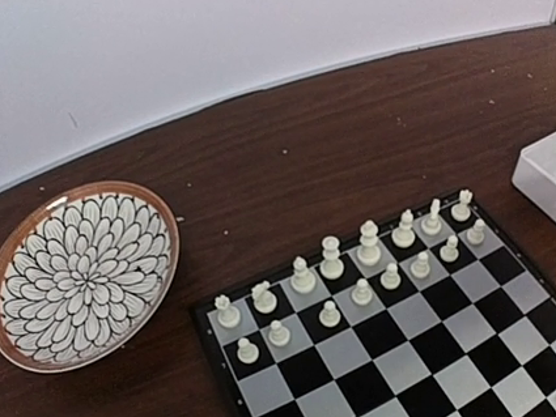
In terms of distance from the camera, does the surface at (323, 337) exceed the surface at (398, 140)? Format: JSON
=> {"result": false}
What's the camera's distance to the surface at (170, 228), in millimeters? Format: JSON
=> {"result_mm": 388}
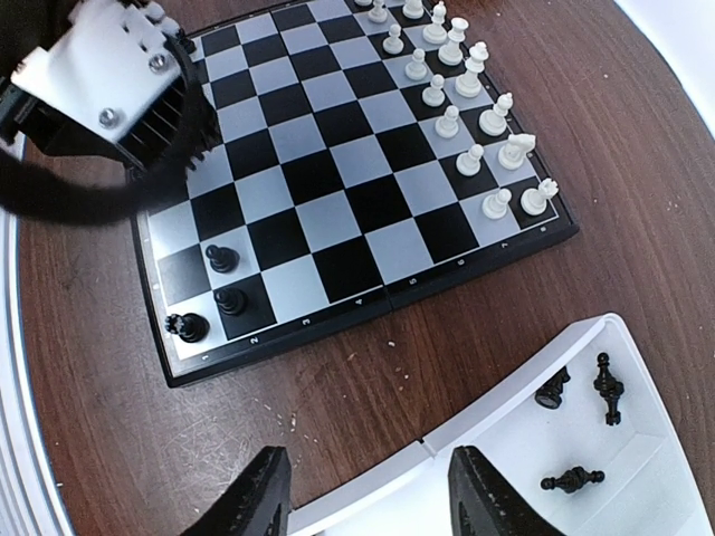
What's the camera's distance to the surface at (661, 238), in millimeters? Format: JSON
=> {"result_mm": 248}
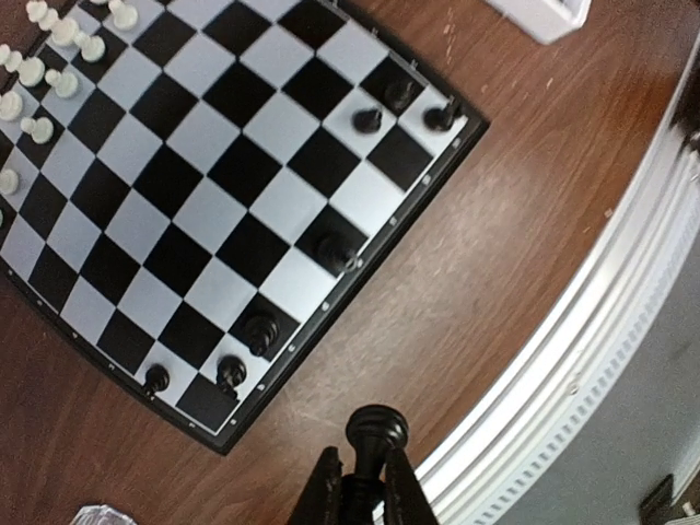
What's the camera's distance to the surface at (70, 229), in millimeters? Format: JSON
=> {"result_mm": 173}
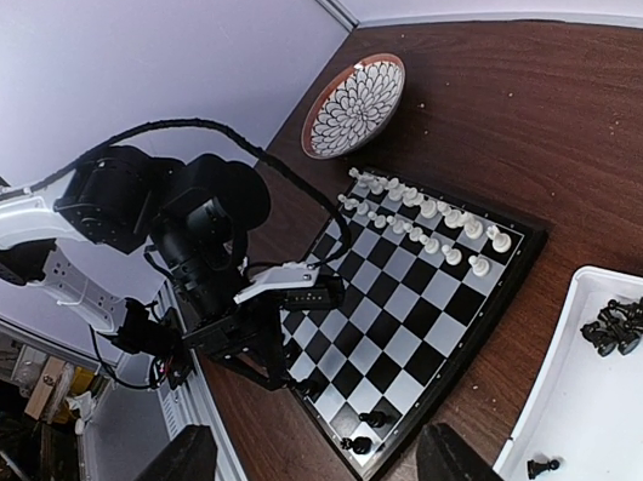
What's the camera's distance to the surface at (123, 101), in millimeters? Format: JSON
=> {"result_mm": 709}
